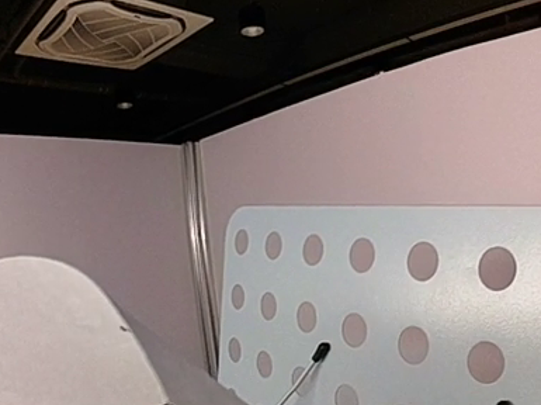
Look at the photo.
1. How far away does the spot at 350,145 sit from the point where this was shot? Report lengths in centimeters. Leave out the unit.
73.5
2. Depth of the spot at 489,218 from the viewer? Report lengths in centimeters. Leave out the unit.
20.1
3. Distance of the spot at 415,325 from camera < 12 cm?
no
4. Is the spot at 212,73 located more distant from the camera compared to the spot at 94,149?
yes
